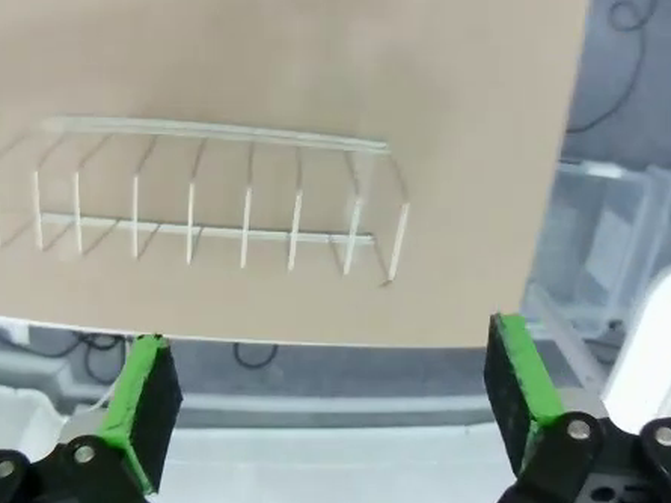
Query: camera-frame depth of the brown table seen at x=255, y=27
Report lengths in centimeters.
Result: roughly 39.6 cm
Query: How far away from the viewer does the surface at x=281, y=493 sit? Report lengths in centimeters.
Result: roughly 147.0 cm
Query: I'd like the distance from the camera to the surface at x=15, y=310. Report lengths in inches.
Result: roughly 19.1 in
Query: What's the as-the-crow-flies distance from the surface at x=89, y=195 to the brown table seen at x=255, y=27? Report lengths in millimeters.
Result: roughly 201 mm
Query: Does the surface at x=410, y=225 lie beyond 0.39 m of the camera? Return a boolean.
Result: true
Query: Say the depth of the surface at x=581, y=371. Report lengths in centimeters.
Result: roughly 86.1 cm
